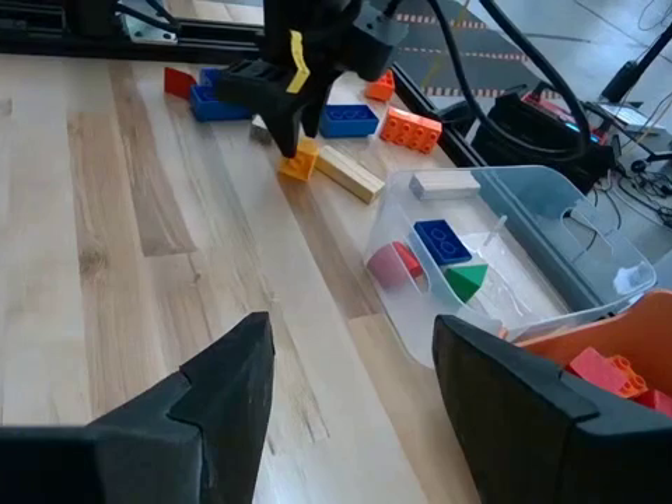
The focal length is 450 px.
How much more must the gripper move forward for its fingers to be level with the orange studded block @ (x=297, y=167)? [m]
0.344
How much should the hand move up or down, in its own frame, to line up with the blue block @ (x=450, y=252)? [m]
down by 0.080
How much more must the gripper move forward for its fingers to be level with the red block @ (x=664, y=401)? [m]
0.168
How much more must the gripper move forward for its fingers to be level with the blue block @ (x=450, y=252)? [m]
0.271
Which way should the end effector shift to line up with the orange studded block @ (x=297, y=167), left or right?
left
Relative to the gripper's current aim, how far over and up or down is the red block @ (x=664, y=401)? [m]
right by 0.240 and down by 0.155
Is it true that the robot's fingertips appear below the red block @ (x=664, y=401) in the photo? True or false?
false
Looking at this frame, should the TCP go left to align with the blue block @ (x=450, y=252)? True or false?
false
